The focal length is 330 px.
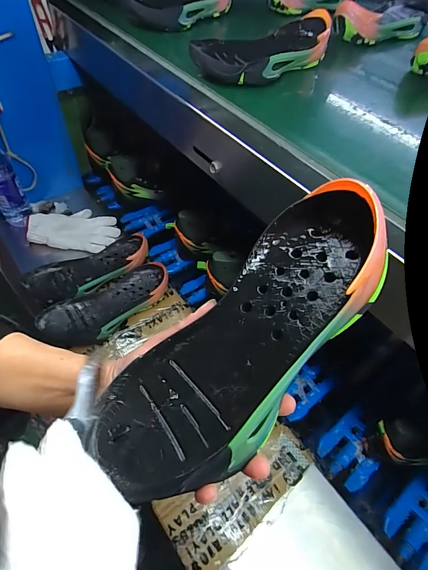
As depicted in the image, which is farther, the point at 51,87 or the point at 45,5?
the point at 51,87

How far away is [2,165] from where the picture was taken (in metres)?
0.714

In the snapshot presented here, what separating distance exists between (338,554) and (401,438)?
19.4 centimetres

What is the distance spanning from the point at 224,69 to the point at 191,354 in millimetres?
409

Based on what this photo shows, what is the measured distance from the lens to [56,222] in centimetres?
76.9

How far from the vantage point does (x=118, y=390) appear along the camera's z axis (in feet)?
0.847

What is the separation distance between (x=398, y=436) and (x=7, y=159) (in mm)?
911

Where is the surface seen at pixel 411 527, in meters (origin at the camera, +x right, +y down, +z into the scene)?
(0.315, 0.388, 0.528)

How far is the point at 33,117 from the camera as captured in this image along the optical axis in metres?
0.774

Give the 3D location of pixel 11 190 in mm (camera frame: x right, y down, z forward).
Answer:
(-445, -208, 727)

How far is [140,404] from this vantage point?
0.253m

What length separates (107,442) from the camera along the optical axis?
0.800ft

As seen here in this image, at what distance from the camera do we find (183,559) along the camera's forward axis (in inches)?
17.91

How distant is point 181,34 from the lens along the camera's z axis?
605 mm

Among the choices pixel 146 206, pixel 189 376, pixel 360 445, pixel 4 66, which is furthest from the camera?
pixel 146 206

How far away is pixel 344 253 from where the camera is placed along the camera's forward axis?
0.751ft

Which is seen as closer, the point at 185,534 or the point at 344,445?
the point at 185,534

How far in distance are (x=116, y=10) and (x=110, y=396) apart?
733 mm

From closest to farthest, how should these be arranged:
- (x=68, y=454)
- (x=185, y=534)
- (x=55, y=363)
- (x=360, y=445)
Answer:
(x=68, y=454) < (x=55, y=363) < (x=185, y=534) < (x=360, y=445)

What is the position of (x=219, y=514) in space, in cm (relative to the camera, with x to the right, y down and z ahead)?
(0.8, 33.8, 48.6)

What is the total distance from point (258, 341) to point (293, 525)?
16.85 inches

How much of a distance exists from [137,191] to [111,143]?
7.23 inches

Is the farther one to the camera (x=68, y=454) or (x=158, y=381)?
(x=158, y=381)
